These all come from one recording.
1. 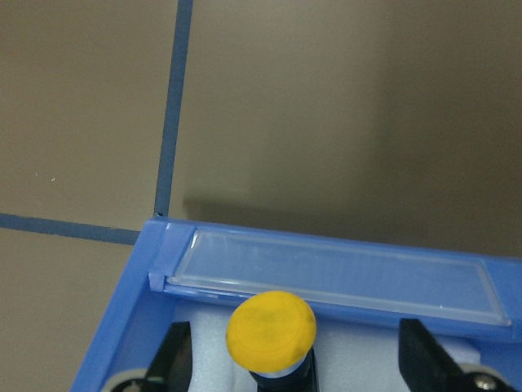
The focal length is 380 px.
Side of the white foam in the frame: right.
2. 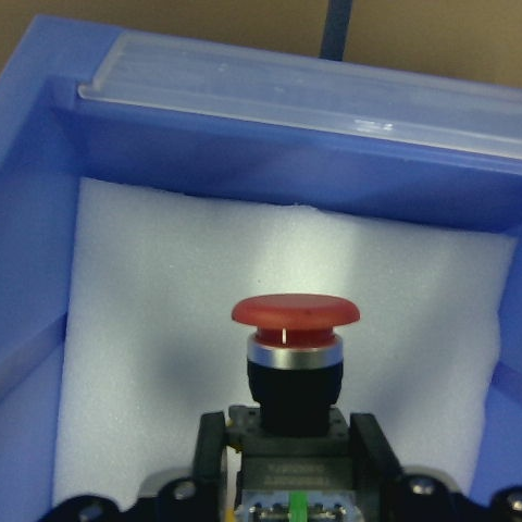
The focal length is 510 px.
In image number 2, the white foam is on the left.
